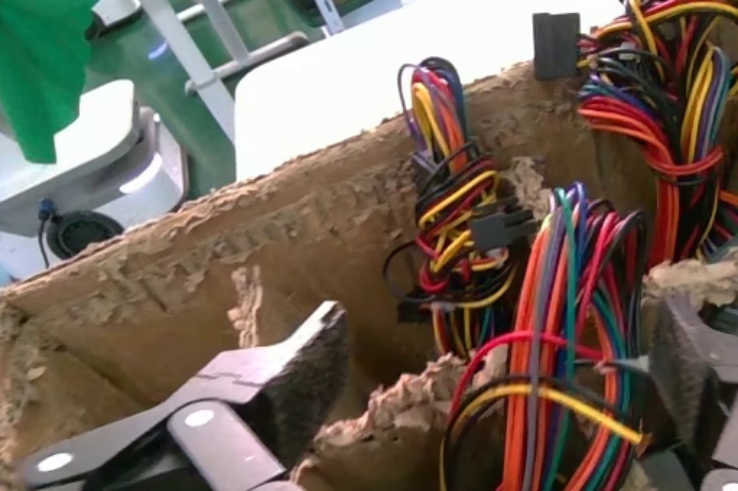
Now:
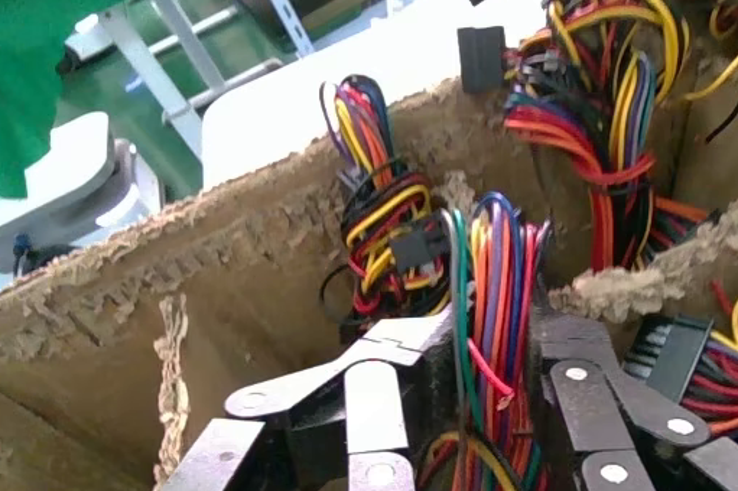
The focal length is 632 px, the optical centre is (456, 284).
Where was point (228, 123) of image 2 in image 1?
[265, 97]
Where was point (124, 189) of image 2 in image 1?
[148, 158]
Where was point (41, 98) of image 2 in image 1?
[71, 65]
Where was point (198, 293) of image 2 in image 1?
[266, 266]
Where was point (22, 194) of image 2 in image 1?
[51, 159]
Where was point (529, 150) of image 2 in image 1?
[592, 138]
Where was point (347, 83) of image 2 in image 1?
[425, 65]
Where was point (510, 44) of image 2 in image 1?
[583, 31]
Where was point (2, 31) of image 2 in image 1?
out of view
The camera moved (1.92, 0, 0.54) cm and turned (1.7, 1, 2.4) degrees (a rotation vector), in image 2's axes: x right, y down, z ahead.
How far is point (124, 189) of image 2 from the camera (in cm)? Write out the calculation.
Same point in image 1: (148, 158)
Lens distortion: small
With the camera's turn undone = (148, 158) rotated by (-1.7, -1, -2.4) degrees = (131, 190)
Disparity in x = 131 − 124 = 7 px, too small to triangulate
Depth by eye ≈ 171.7 cm
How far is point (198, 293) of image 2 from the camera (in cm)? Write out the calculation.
Same point in image 1: (266, 266)
Lens distortion: small
With the camera's turn undone = (266, 266) rotated by (-1.7, -1, -2.4) degrees = (254, 293)
Disparity in x = 254 − 198 = 56 px
Pixels from centre = 254 − 456 = -202 px
Depth = (focal length × move right − pixels from centre × move ahead) / disparity = (632 × 1.92 − (-202) × 0.54) / 56 = (1213.44 − (-109.08)) / 56 = 1322.52 / 56 = 23.6 cm
